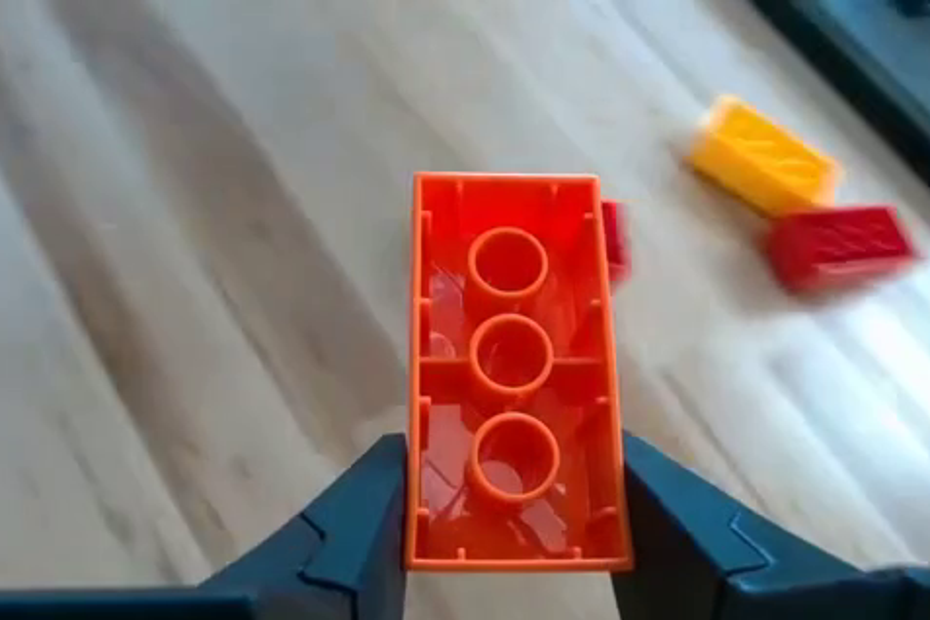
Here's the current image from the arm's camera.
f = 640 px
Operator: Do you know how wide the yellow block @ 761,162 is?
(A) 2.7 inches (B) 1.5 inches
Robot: (B) 1.5 inches
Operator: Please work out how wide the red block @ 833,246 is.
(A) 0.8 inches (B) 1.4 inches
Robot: (B) 1.4 inches
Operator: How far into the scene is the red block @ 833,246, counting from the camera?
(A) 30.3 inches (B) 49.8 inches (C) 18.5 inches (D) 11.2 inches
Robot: (D) 11.2 inches
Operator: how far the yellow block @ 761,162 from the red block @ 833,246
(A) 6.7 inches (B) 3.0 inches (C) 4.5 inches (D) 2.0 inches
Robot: (D) 2.0 inches
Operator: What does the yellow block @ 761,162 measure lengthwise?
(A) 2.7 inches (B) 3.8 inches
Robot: (A) 2.7 inches
